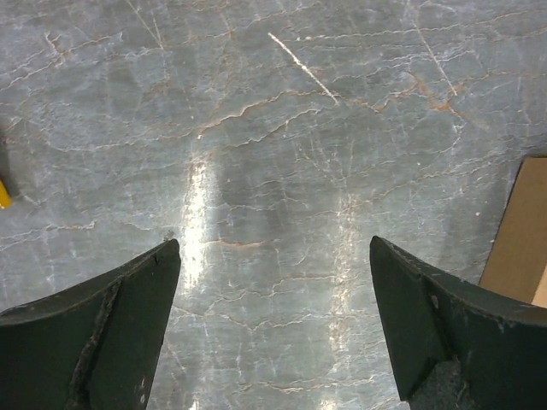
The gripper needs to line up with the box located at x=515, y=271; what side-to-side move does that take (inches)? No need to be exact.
The arm's lateral step to align the jaws with the box located at x=515, y=271 is 7 inches to the right.
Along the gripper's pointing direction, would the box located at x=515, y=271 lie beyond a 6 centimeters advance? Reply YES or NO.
NO
